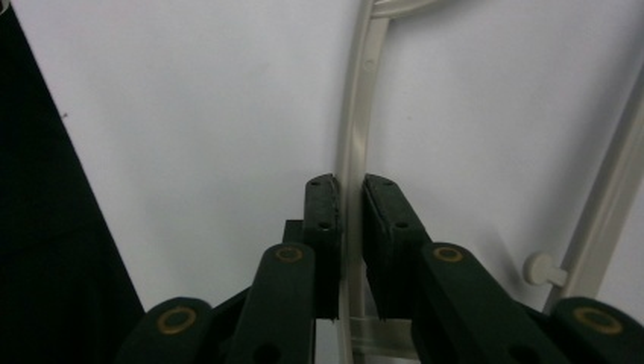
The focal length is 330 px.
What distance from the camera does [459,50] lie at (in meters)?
0.109

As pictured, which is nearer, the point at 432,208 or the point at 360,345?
the point at 360,345

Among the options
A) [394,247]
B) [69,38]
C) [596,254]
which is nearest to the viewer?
[394,247]

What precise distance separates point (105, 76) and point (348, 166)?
0.090 m

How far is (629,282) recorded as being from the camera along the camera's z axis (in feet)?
0.348

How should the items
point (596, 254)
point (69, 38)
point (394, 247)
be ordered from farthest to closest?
1. point (69, 38)
2. point (596, 254)
3. point (394, 247)

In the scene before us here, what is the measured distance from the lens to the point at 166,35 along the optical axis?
112 mm

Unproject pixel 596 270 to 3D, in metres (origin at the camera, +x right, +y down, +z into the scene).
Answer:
(0.077, 0.025, 0.092)

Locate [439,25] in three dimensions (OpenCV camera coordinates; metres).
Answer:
(0.040, -0.053, 0.110)

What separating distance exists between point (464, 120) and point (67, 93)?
0.135 meters

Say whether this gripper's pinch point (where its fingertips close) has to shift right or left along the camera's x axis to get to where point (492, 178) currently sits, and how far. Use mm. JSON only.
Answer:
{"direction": "right", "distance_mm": 48}

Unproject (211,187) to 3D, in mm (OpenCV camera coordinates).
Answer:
(-36, 1, 110)

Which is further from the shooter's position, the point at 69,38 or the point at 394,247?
the point at 69,38

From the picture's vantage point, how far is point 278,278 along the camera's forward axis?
2.31 inches

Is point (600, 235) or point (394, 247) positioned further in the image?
point (600, 235)

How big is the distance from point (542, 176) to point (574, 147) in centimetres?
1.4

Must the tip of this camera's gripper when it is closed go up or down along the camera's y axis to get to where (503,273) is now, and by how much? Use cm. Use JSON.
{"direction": "down", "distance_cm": 1.9}

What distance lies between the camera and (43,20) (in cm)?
11.4

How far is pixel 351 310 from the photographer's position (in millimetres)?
89

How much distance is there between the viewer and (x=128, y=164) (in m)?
0.112

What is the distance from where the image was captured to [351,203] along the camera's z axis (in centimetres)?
9.3

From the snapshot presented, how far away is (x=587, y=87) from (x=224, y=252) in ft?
0.433

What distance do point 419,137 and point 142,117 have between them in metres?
0.094

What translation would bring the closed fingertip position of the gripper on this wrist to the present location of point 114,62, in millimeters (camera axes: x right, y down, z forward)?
(-80, -50, 0)

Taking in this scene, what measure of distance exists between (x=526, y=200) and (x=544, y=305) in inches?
1.29

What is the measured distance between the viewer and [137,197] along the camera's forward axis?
111mm

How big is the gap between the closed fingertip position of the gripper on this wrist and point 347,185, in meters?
0.020
